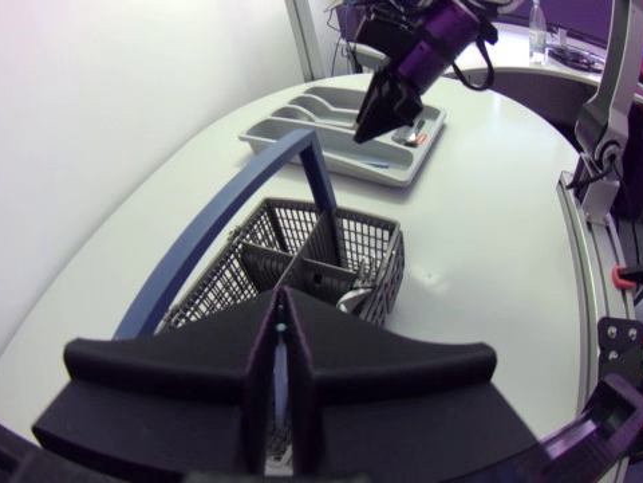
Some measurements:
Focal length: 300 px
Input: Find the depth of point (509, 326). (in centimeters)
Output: about 29.2 centimeters
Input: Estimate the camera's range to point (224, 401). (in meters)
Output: about 0.038 meters
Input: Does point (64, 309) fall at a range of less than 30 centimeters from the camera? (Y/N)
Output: N
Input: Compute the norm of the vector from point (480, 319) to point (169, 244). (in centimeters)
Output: about 48.1 centimeters
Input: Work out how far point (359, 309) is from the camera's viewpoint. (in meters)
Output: about 0.219 meters
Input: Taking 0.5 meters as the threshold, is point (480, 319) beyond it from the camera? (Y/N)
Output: N
